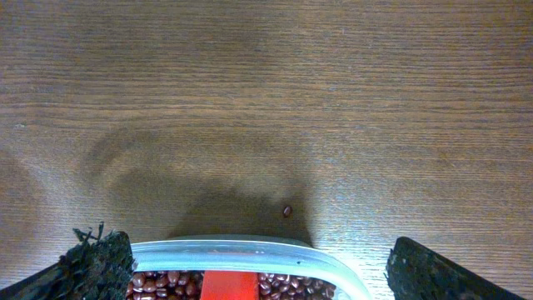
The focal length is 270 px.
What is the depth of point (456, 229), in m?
0.201
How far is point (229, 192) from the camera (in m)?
0.202
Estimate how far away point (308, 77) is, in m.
0.195
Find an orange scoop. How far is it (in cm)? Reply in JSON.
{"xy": [228, 286], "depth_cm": 14.8}
